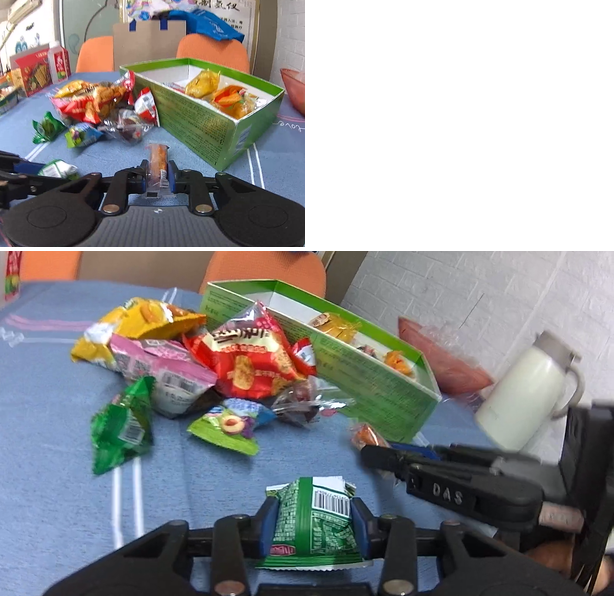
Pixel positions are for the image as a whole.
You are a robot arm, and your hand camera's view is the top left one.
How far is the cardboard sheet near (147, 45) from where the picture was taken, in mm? 764mm
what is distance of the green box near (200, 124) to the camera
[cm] 16.1cm
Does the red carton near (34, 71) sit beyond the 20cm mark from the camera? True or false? true
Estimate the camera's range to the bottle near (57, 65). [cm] 45.2cm
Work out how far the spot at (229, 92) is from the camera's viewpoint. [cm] 18.4cm
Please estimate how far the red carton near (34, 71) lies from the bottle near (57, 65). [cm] 8.9cm
